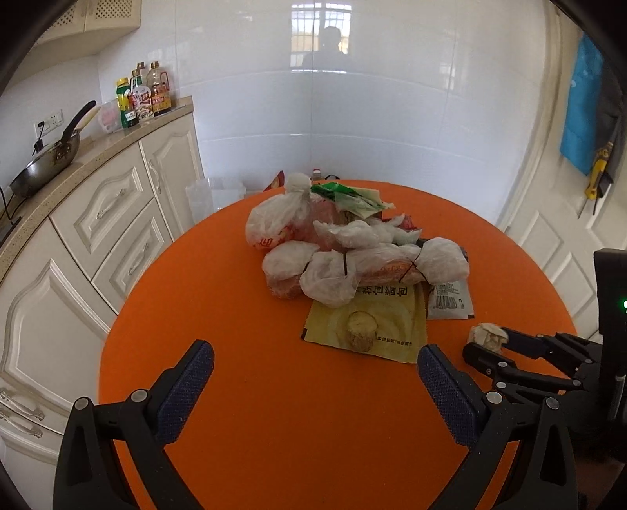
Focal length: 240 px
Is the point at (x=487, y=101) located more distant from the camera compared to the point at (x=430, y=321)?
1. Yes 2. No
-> 1.
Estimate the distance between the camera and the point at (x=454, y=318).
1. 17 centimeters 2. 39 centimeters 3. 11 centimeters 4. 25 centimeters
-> 4.
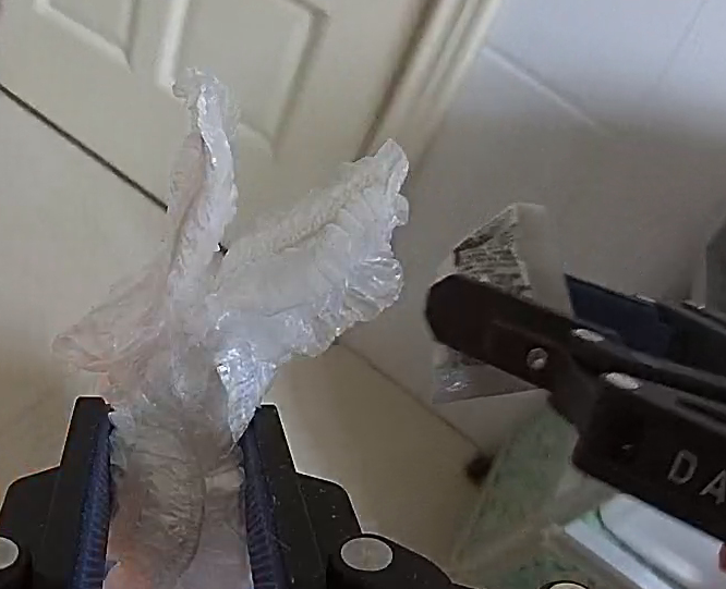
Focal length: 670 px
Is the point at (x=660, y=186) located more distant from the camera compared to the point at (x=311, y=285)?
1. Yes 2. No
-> 1.
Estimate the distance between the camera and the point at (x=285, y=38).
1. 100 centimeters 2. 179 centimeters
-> 1.
